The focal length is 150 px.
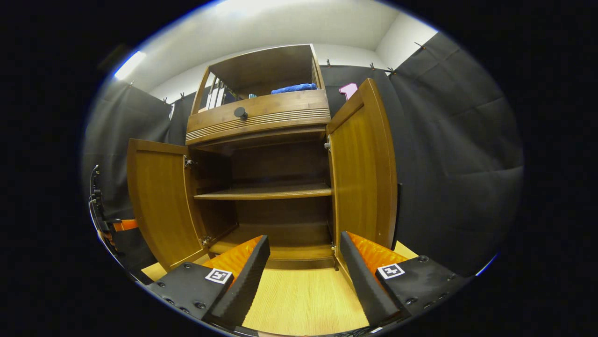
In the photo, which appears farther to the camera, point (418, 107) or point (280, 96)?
point (418, 107)

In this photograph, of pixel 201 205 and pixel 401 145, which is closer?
pixel 201 205

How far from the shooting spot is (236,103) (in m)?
0.48

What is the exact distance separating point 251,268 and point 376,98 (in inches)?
9.90

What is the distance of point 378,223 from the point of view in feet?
0.64

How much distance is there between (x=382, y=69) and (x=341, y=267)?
159.9cm

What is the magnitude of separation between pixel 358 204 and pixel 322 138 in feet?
1.28

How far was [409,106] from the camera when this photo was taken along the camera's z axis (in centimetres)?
76.5

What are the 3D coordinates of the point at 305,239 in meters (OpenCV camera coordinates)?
(0.026, 0.361, 0.641)

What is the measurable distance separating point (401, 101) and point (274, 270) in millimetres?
1396

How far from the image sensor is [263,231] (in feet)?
2.48

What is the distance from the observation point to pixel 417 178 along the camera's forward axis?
2.501 feet

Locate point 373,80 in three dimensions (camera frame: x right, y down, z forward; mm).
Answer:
(112, -159, 168)

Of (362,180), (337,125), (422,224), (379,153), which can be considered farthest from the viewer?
(422,224)

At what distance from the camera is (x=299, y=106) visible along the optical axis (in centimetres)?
45.5

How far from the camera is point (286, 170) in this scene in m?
0.85

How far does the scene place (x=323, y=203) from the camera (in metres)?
0.86

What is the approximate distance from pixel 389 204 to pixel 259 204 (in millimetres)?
804

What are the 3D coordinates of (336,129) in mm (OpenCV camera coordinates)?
(98, -127, 376)

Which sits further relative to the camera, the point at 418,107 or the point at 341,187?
the point at 418,107

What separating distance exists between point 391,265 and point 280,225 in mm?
864

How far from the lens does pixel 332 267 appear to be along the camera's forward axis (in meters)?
0.47

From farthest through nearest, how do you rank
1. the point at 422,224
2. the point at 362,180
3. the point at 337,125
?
the point at 422,224 → the point at 337,125 → the point at 362,180
